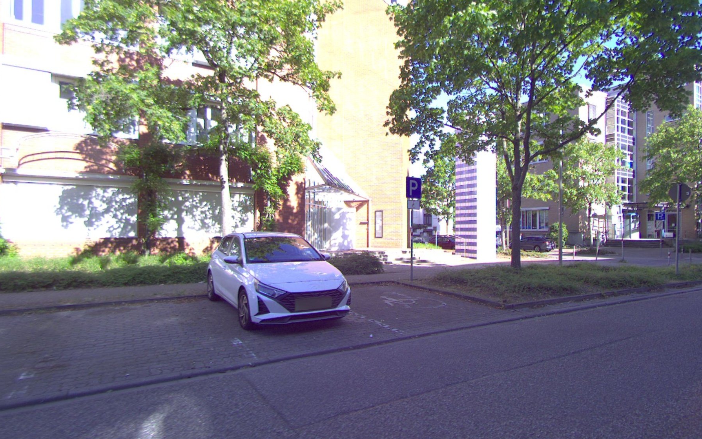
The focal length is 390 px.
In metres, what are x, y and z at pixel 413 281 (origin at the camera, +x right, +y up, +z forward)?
(1.71, -1.62, 10.53)

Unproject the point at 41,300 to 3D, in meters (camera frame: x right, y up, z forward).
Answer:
(-5.87, -1.48, 7.33)

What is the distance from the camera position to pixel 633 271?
11520 mm

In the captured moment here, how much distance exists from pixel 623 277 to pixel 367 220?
15.5m

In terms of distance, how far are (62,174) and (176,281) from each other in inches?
282

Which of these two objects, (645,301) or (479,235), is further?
(479,235)

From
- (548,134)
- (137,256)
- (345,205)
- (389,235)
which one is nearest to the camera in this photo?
(548,134)

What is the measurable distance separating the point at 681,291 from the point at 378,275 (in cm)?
811

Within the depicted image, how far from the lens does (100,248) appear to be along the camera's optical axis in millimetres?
14406

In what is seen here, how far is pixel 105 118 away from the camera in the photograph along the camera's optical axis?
9709 millimetres

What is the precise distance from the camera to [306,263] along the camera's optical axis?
645 centimetres

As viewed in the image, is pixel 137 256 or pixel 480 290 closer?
pixel 480 290

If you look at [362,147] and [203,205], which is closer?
[203,205]

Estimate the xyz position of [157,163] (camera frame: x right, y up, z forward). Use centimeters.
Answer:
(-725, 201, 1451)

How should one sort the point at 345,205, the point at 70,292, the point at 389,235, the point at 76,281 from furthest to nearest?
the point at 389,235, the point at 345,205, the point at 76,281, the point at 70,292

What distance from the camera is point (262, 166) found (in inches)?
651

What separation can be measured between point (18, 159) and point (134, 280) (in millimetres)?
7118

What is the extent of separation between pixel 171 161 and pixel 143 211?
80.5 inches

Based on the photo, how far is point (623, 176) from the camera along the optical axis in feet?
146

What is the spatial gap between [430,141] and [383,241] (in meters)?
13.3

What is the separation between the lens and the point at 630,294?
31.4 ft

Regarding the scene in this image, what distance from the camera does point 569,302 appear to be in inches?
324

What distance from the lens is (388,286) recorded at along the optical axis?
33.6ft
